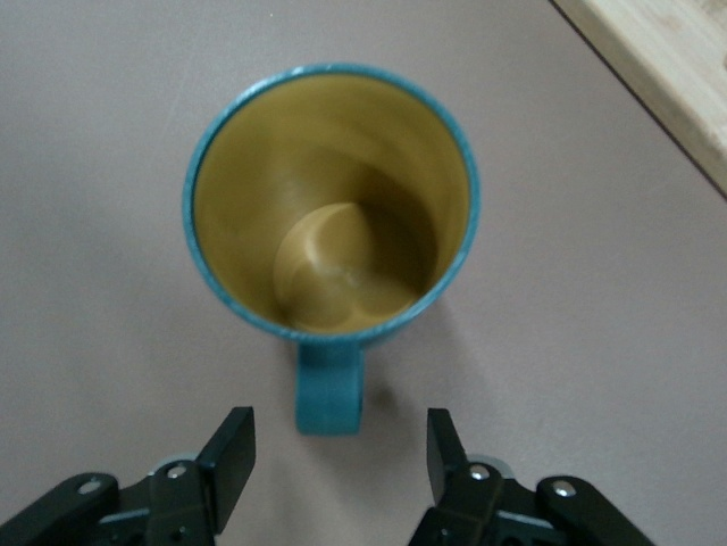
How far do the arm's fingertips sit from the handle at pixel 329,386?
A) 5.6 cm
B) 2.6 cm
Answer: A
